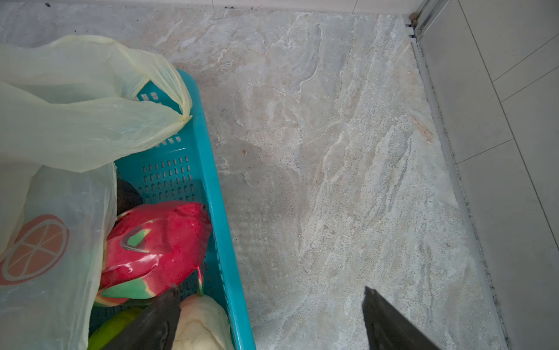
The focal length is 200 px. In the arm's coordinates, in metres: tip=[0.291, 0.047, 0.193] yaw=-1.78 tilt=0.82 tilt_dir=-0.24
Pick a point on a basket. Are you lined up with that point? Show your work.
Basket: pixel (171, 171)
Where the gripper would land if lowered vertically: (268, 271)
Offset right in the picture ~ -0.144 m
Offset up in the picture ~ 0.125 m
Picture right, in the arm's axes = (cos(yaw), sin(yaw)) = (cos(-1.78), sin(-1.78)) = (-0.208, -0.978)
Picture up, in the arm's axes = (-sin(yaw), cos(yaw)) = (0.978, -0.208)
Move = offset right * picture right + offset up * picture up = -0.144 * (-0.208, -0.978) + 0.125 * (0.978, -0.208) = (0.152, 0.115) m
New position = tip + move = (0.291, 0.047) + (0.152, 0.115) = (0.443, 0.162) m
Length of the move = sqrt(0.152**2 + 0.115**2) = 0.191 m
Lined up (within 0.02 m)? 0.191 >= 0.02, so no
